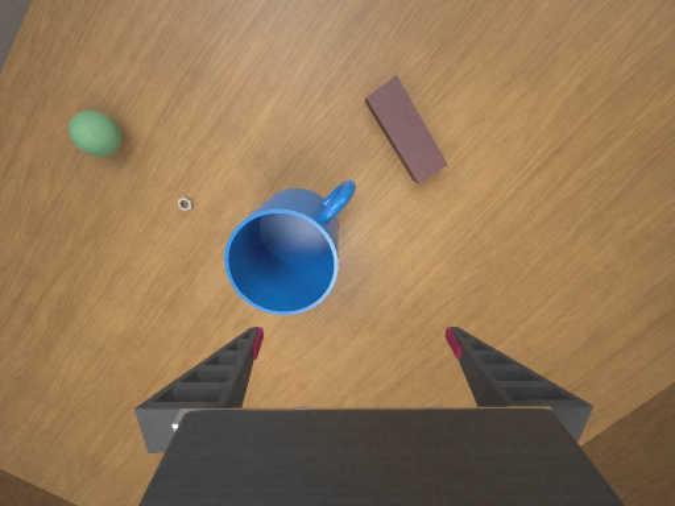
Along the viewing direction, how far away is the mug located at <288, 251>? 35.1 centimetres
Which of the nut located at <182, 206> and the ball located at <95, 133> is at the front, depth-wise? the ball
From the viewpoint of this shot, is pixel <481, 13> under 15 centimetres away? nope
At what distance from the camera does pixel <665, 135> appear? 31.5 centimetres
